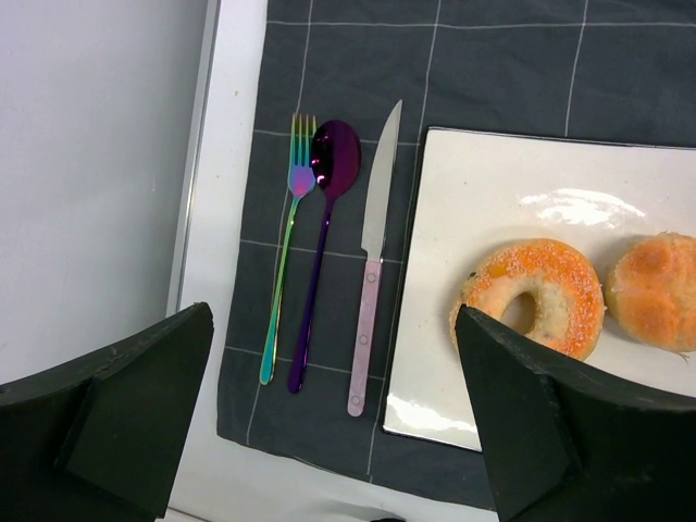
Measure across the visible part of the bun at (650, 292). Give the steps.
Real size ≈ 6.1 cm
Opposite edges: (650, 237), (650, 344)
Apparent size = 344 - 237 = 107 px
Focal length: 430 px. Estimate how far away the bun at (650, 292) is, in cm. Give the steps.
Depth = focal length × real size / apparent size = 430 × 6.1 / 107 = 24.5 cm
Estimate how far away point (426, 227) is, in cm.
29.8
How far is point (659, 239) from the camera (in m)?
0.24
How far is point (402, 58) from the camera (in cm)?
31.3
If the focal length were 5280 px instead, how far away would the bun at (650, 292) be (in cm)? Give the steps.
Depth = focal length × real size / apparent size = 5280 × 6.1 / 107 = 301.0 cm
